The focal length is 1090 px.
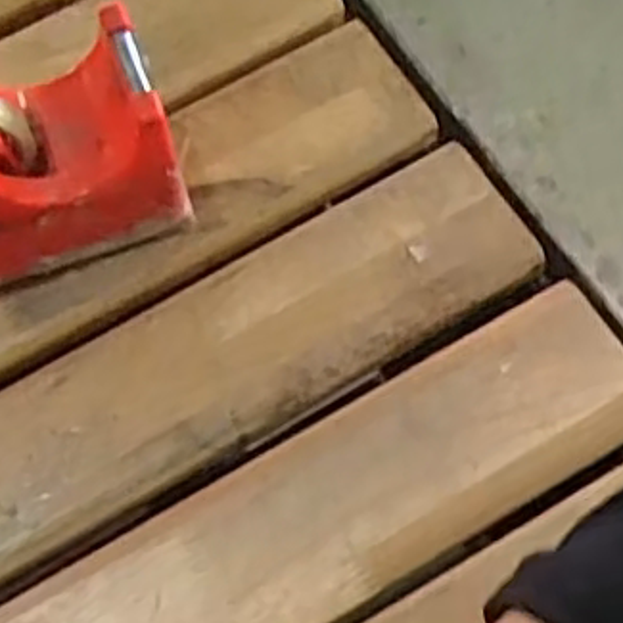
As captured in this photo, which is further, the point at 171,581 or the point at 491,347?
the point at 491,347

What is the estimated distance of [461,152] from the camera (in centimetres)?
62.8

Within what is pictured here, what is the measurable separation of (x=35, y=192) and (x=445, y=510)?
10.09 inches

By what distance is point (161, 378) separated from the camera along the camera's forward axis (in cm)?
56.8

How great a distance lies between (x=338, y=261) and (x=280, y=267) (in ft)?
0.10

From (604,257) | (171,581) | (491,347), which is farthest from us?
(604,257)

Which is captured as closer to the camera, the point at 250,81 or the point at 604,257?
the point at 250,81

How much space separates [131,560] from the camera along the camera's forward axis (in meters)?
0.53

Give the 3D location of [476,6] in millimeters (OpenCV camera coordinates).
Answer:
(215, -399, 1492)

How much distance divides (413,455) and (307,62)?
24.1 cm

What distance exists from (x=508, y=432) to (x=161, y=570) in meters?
0.19

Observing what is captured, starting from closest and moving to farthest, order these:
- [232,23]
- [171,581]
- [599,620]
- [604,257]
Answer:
[599,620] < [171,581] < [232,23] < [604,257]

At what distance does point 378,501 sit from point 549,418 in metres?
0.10

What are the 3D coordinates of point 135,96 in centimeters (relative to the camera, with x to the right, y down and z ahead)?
(-8.5, -10.2, 52.6)

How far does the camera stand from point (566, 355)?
58.5cm

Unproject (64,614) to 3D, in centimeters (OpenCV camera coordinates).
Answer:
(-12.1, 14.8, 51.6)

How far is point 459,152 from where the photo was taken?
628mm

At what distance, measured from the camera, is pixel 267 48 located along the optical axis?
0.66 metres

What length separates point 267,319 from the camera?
0.58 metres

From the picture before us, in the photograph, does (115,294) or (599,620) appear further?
(115,294)

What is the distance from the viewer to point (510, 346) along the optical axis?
0.58 metres

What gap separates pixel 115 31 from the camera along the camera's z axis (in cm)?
52.9

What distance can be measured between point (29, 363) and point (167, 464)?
9.8cm
